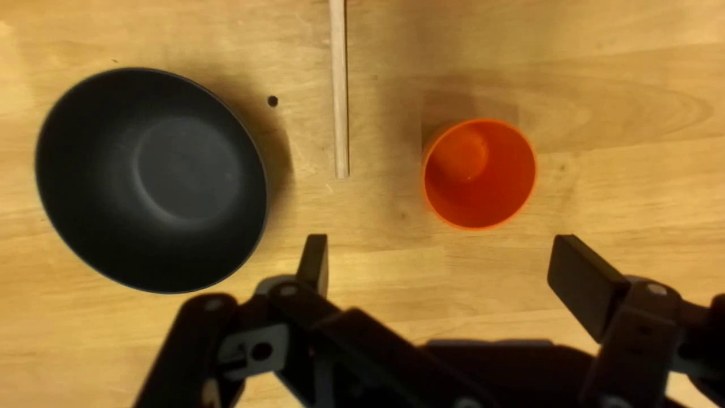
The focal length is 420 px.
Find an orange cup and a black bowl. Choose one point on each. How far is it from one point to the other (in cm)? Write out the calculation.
Orange cup: pixel (481, 175), depth ≈ 34.6 cm
Black bowl: pixel (152, 182), depth ≈ 36.7 cm
Difference in the image plane ≈ 28.5 cm
Depth difference = 36.7 - 34.6 = 2.1 cm
Total distance = √(difference in the image plane² + depth difference²) = √(28.5² + 2.1²) = 28.6 cm
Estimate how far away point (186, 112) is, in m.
0.345
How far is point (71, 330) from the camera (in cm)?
41.9
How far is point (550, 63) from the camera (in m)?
0.330
